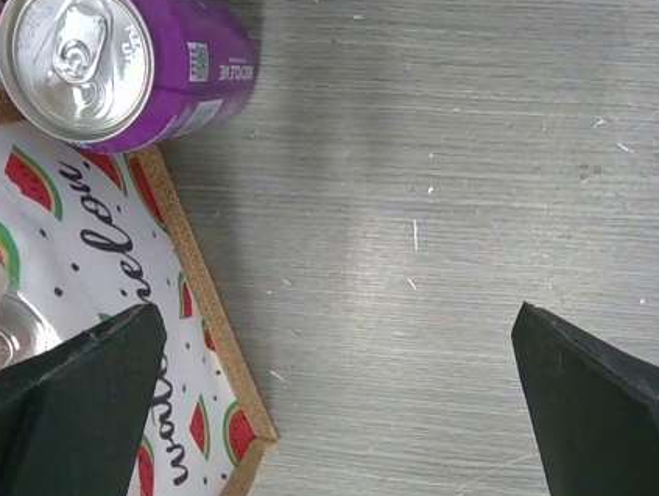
> Distance of pixel (41, 53) from the lens, in centimeters? A rough figure will do. Format: JSON
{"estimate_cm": 20}
> Distance of pixel (644, 376) from the lens, in centimeters? A rough figure will do. Format: JSON
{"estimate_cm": 10}
> Distance of pixel (465, 139) from the lens, in centimeters? A rough figure will do. Format: JSON
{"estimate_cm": 30}
